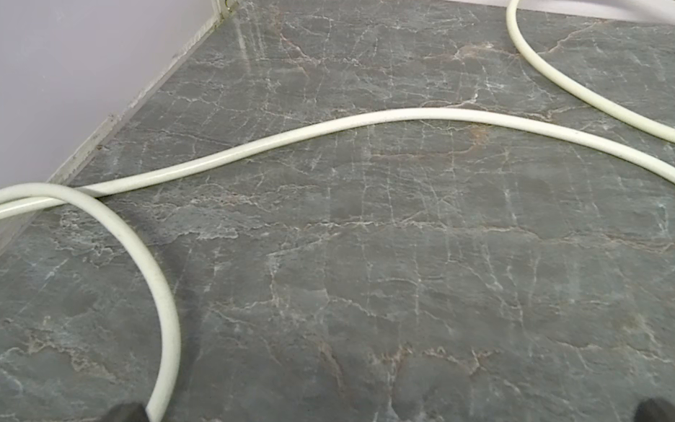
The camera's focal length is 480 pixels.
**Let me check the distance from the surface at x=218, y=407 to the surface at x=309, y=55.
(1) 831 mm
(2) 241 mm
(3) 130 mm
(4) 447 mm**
2

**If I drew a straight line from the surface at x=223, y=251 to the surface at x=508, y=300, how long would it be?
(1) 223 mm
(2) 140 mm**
2

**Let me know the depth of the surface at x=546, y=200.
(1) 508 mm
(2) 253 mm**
2

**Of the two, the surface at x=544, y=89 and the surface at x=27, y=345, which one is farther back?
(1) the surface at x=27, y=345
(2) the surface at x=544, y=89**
2

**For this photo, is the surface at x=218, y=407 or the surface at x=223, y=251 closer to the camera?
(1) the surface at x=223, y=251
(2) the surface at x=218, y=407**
2

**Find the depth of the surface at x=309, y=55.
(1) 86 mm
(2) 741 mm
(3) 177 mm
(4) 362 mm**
4

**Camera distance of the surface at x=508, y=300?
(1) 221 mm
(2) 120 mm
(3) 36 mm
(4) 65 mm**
1

